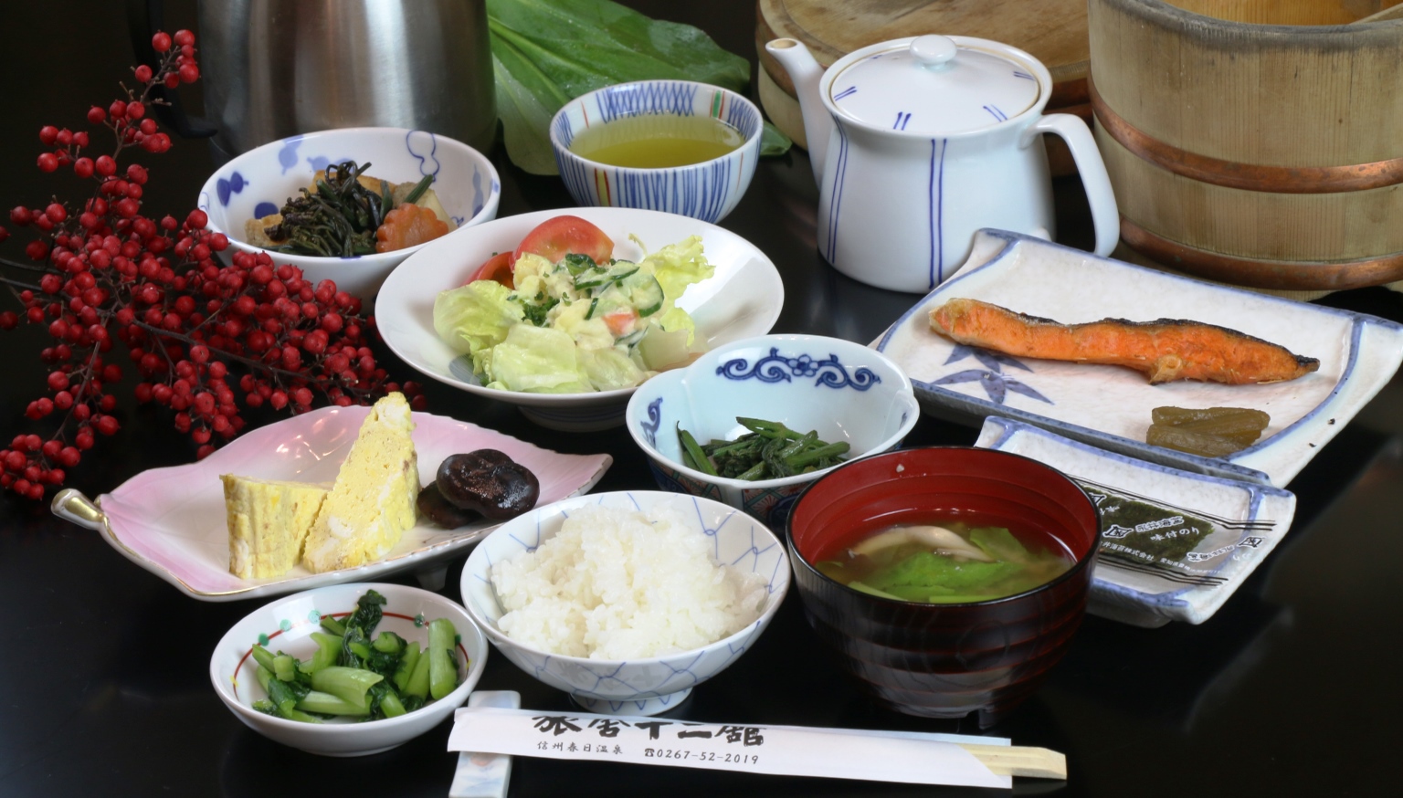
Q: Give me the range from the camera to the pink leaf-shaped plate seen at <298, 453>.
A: approximately 78.2 cm
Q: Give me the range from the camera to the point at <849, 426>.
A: approximately 78.3 cm
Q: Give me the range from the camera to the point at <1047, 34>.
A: approximately 101.3 cm
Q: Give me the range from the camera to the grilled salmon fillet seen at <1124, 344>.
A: approximately 82.9 cm
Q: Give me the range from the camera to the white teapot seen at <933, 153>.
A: approximately 86.8 cm
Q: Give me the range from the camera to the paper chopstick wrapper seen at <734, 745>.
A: approximately 63.6 cm
